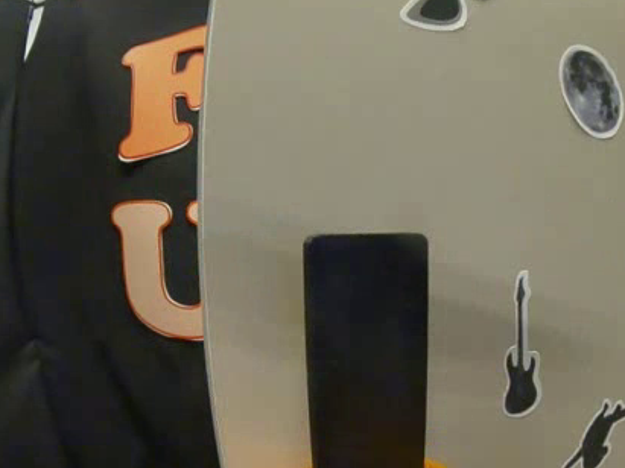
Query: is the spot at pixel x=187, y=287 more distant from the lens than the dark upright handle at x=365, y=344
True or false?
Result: True.
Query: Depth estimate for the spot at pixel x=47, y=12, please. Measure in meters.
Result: 0.996
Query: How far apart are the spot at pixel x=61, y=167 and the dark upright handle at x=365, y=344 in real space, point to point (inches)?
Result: 38.5
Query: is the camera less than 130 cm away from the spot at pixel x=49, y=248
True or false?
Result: True.
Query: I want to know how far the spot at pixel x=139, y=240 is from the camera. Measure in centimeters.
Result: 86.5
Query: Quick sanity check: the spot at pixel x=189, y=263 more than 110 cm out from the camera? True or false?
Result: False.
